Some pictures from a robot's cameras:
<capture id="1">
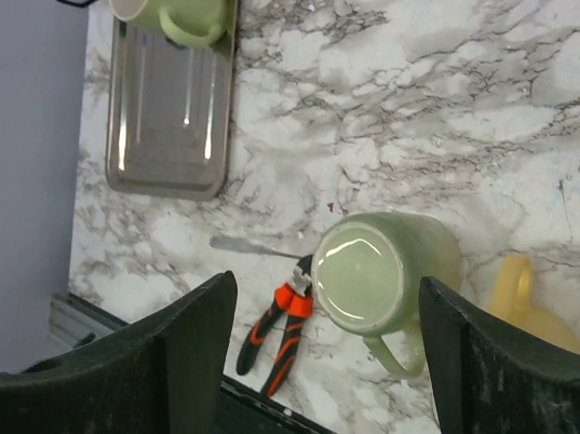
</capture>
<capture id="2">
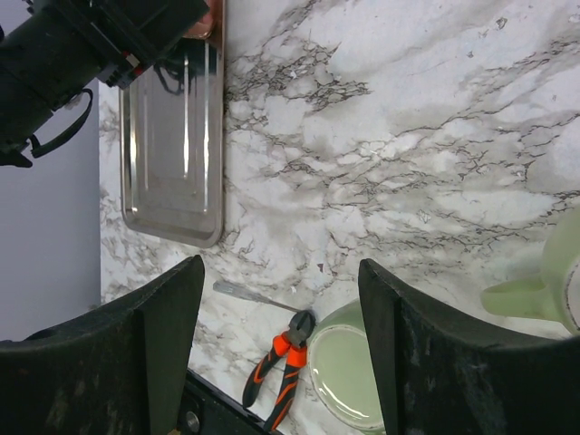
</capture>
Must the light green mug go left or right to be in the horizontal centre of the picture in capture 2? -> Left
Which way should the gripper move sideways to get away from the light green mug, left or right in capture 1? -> Right
